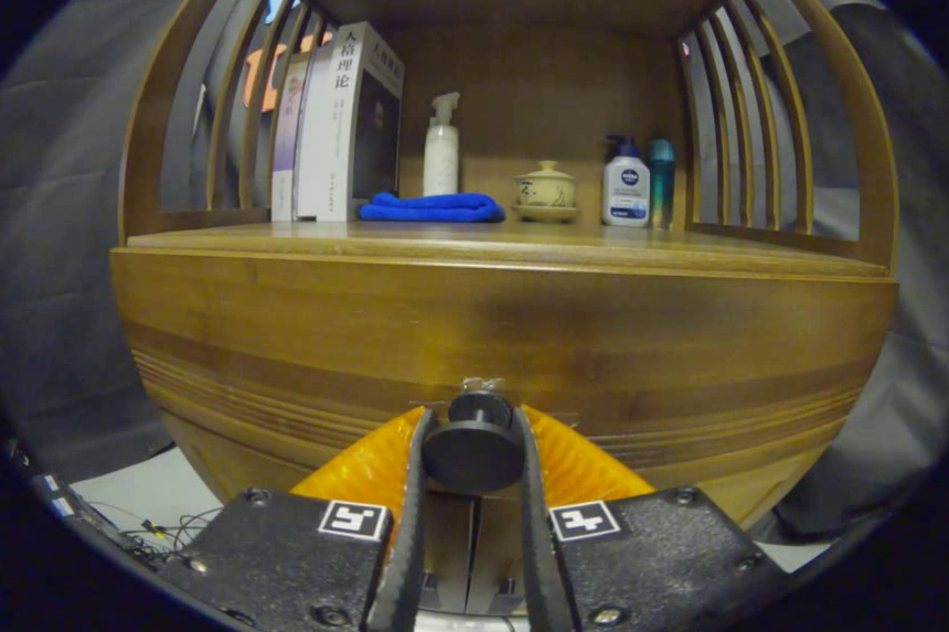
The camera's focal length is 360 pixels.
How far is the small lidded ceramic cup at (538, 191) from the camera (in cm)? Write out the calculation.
True size ≈ 6.7 cm
Edge pixels: (518, 191), (575, 191)
Size in pixels = 575 − 518 = 57 px
Distance from the camera = focal length × true size ÷ size in pixels = 360 × 6.7 ÷ 57 = 42.3 cm
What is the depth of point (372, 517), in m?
0.061
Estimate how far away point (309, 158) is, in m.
0.332
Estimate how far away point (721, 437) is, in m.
0.135
